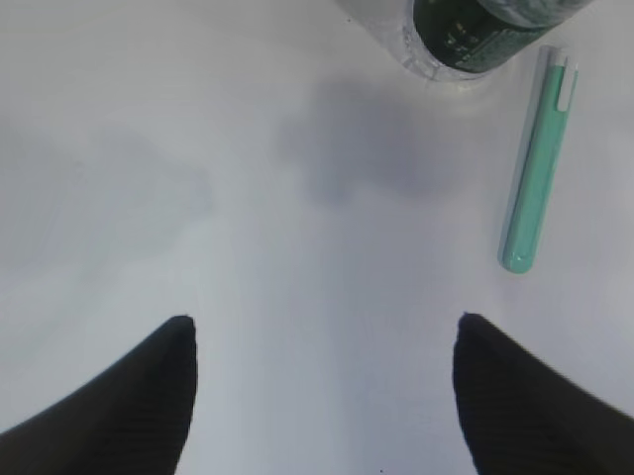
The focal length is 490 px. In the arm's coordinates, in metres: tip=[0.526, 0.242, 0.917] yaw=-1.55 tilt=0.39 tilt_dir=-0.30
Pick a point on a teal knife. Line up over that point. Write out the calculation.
Teal knife: at (537, 168)
Where the gripper would land: (288, 287)
Offset right in the image ≈ 0.135 m
Offset up in the image ≈ 0.066 m
Image right, in the arm's axes = (cos(yaw), sin(yaw)) = (cos(-1.55), sin(-1.55)) = (0.021, -1.000)
Image up, in the arm's axes = (-sin(yaw), cos(yaw)) = (1.000, 0.021)
Move = offset right × image right + offset up × image up = 0.135 × (0.021, -1.000) + 0.066 × (1.000, 0.021) = (0.069, -0.134) m
New position = tip + move = (0.526, 0.242) + (0.069, -0.134) = (0.595, 0.108) m
Length of the move = √(0.069² + (-0.134)²) = 0.151 m
Lined up before moving (within 0.02 m)? 0.151 ≥ 0.02, so no
